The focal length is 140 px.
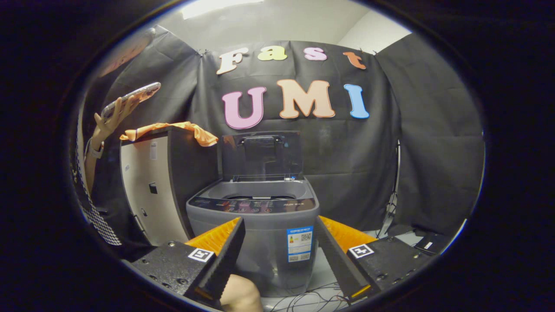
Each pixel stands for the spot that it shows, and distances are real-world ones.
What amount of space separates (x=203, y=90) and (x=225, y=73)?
22.3cm

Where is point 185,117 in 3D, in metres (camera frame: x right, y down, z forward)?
(-0.674, -0.359, 0.787)

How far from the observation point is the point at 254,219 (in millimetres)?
315

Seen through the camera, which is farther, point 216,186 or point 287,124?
point 287,124

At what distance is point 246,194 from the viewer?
0.608 meters

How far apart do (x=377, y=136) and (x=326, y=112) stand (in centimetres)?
40.2

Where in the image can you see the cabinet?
[152,186]

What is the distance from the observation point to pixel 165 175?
11.24 inches

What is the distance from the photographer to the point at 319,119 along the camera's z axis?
785 millimetres

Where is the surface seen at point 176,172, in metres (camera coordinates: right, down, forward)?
(-0.294, 0.034, 0.320)

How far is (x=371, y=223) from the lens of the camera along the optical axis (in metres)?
0.880

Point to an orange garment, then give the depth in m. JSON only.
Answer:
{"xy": [204, 136], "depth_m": 0.464}

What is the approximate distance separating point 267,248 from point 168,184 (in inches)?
13.34

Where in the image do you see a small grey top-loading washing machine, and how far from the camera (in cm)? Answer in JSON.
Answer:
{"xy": [256, 225], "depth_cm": 31.4}

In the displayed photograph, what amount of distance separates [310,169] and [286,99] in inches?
19.49

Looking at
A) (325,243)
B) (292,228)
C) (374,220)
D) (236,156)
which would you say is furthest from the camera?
(374,220)

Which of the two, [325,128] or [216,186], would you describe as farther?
[325,128]

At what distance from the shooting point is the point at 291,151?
59.4 centimetres

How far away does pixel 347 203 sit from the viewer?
0.830 metres

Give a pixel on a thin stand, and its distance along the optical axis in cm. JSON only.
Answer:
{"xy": [392, 194], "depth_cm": 87.8}

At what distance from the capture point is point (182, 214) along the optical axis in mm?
311
